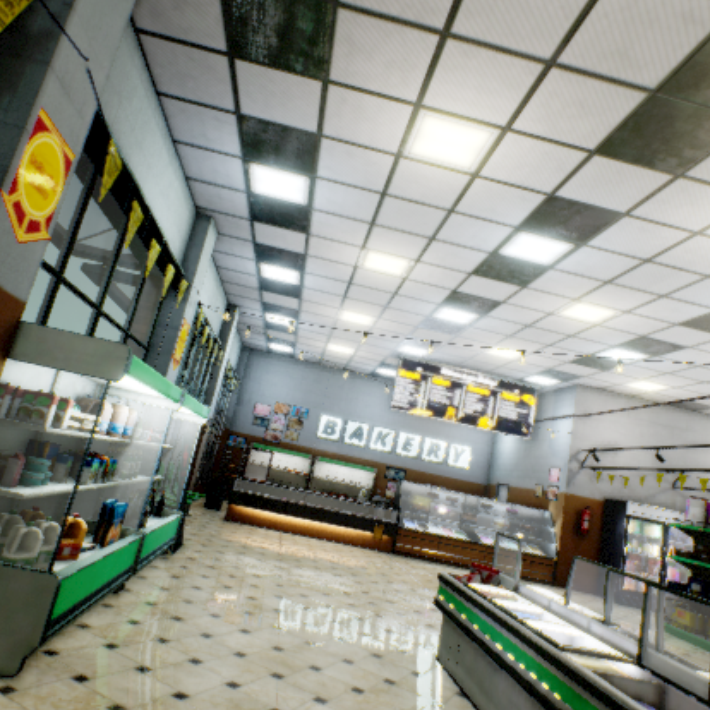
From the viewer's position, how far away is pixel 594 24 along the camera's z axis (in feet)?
12.9

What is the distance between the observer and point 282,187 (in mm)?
7220

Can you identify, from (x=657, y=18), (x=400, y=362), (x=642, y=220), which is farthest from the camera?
(x=400, y=362)

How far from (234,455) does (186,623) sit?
13.3 m

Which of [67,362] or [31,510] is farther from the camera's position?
[31,510]

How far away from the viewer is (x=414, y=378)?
15013mm

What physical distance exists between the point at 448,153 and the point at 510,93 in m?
1.09

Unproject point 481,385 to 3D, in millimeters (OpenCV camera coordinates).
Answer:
(3482, 819, 15219)

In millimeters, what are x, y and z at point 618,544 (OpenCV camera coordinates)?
(6141, 4414, 12923)

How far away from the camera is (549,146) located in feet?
17.5

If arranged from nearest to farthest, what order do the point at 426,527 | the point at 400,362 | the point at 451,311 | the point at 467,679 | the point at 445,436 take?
the point at 467,679
the point at 451,311
the point at 426,527
the point at 400,362
the point at 445,436

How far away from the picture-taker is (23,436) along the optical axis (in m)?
4.35

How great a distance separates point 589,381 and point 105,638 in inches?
489

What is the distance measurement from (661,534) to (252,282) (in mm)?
11098

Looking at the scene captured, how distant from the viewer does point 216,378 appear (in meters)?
13.2

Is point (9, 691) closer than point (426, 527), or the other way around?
point (9, 691)

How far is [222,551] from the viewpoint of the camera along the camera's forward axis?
8789mm

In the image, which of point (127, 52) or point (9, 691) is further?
point (127, 52)

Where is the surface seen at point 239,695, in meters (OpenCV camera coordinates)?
(-0.78, 2.28, 3.73)

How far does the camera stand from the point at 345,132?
577cm

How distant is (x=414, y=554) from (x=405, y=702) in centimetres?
908

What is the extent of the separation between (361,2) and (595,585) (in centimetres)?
1370

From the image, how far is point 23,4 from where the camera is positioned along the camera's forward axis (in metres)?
2.92
